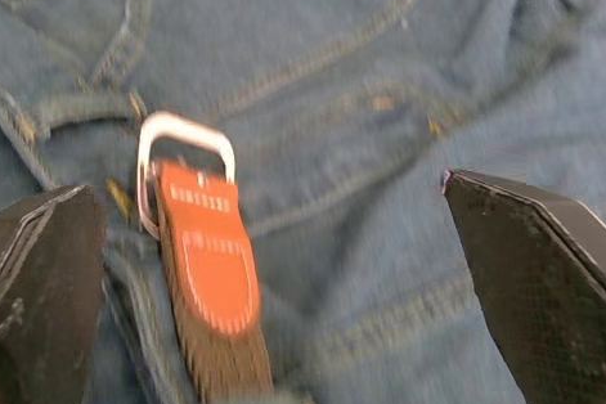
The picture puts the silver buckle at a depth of 20.5 centimeters.
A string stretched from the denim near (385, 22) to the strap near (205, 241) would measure 16.4 centimeters.
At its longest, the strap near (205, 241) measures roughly 7.4 centimeters.
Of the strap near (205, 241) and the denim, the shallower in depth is the strap.
